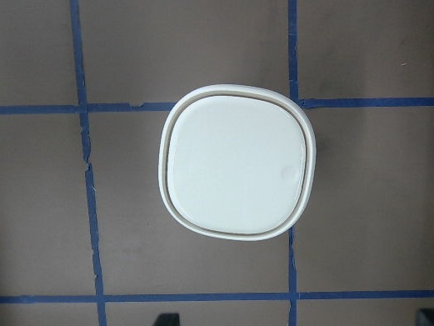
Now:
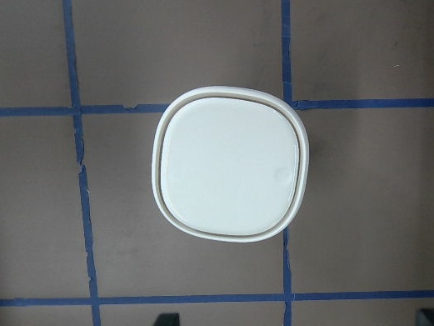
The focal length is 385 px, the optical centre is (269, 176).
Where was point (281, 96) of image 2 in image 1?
[287, 94]
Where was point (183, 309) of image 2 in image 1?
[188, 308]
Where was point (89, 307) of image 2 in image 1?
[95, 304]
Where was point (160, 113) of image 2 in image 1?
[167, 112]
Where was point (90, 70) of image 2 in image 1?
[97, 68]
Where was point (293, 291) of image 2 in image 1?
[298, 290]
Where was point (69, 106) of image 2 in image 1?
[76, 104]
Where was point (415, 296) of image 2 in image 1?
[420, 296]
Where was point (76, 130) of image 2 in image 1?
[82, 128]
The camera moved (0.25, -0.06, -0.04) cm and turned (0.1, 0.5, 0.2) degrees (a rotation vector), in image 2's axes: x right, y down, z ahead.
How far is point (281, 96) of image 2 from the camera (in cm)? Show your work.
In image 1: (287, 94)
Lens distortion: small
Without the rotation = (287, 94) rotated by (-0.1, -0.5, -0.2) degrees = (283, 95)
Parallax in x = 283 - 281 = 2 px, too small to triangulate
Depth ~ 44.3 cm
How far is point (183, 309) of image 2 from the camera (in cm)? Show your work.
In image 1: (188, 308)
Lens distortion: small
Without the rotation = (188, 308) rotated by (-0.1, -0.5, -0.2) degrees = (185, 309)
Parallax in x = 185 - 183 = 2 px, too small to triangulate
Depth ~ 49.0 cm
